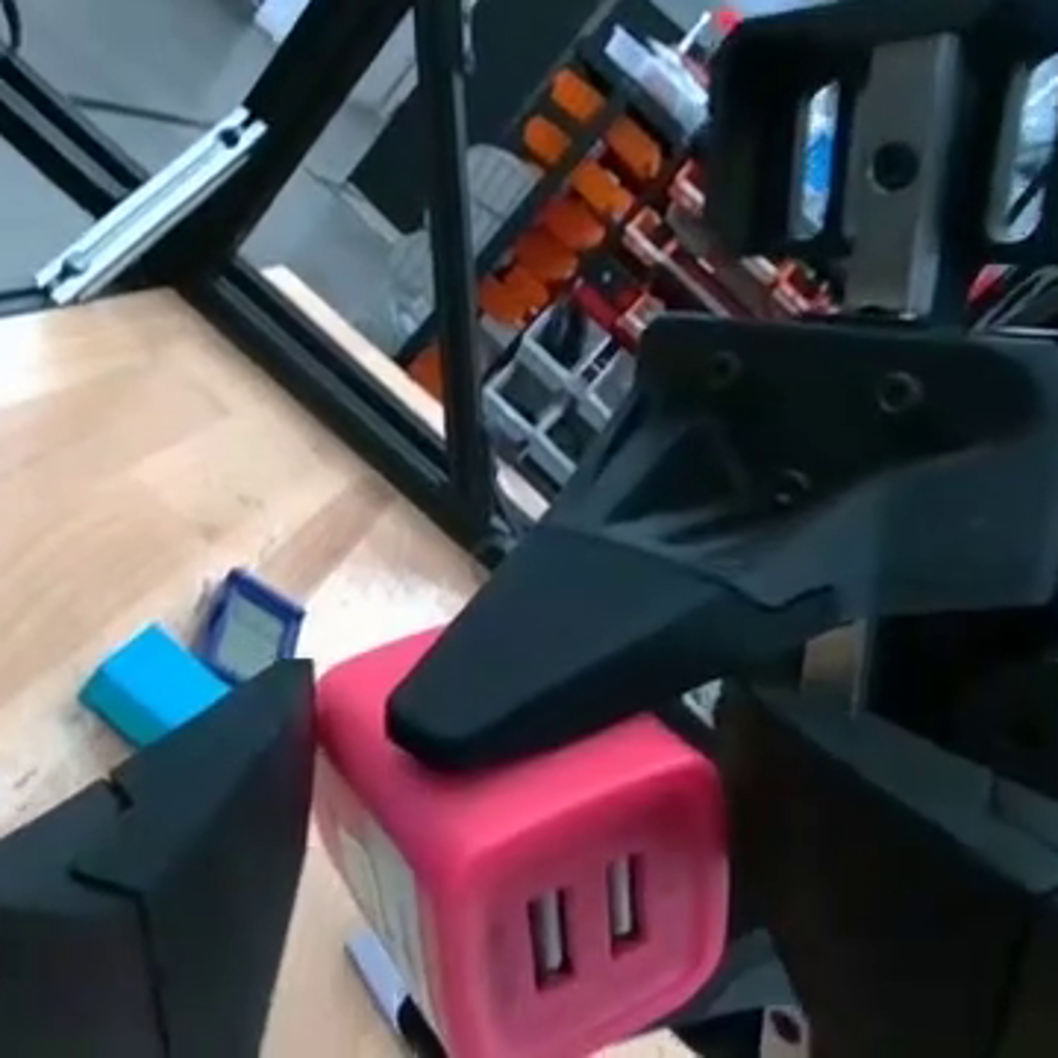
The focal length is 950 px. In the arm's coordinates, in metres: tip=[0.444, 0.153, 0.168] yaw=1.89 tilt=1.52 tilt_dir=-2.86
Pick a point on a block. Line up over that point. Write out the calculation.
Block: pixel (504, 824)
Where the gripper would land: (509, 693)
Offset right in the picture ≈ -0.003 m
Offset up in the picture ≈ -0.024 m
Picture right, in the arm's axes = (cos(yaw), sin(yaw)) = (cos(1.89), sin(1.89)) = (-0.314, 0.949)
Picture up, in the arm's axes = (-sin(yaw), cos(yaw)) = (-0.949, -0.314)
Move = offset right * picture right + offset up * picture up = -0.003 * (-0.314, 0.949) + (-0.024) * (-0.949, -0.314) = (0.024, 0.005) m
Target = tip + move = (0.444, 0.153) + (0.024, 0.005) = (0.468, 0.158) m
Length of the move = sqrt(0.024^2 + 0.005^2) = 0.025 m
Already lined up (within 0.02 m)? 0.025 >= 0.02, so no
